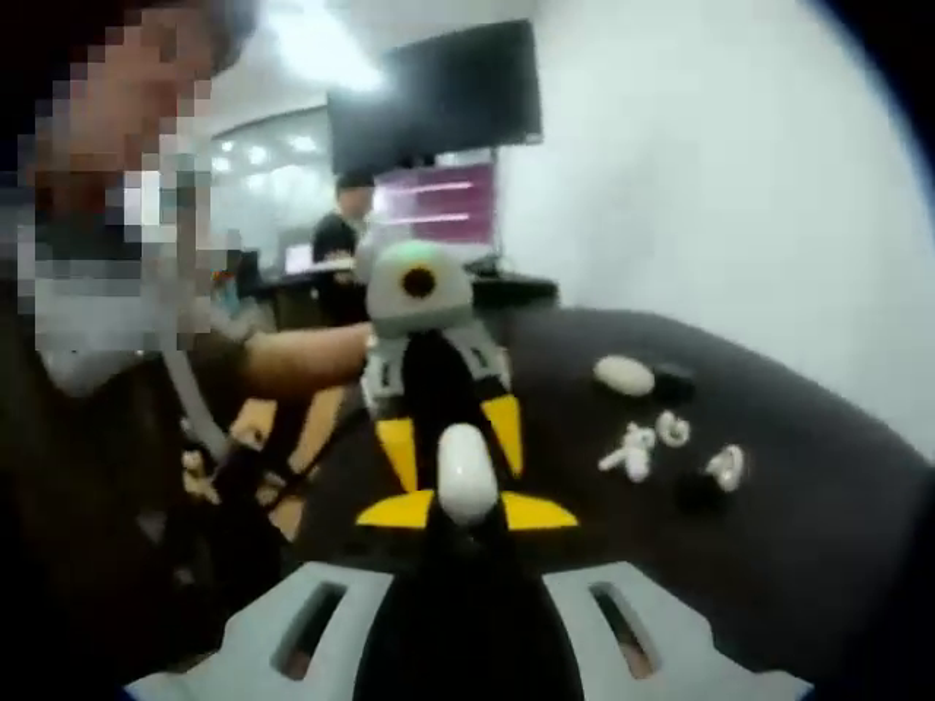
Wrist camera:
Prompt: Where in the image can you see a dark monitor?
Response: column 439, row 95

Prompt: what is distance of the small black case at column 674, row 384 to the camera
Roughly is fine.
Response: Approximately 26 centimetres.

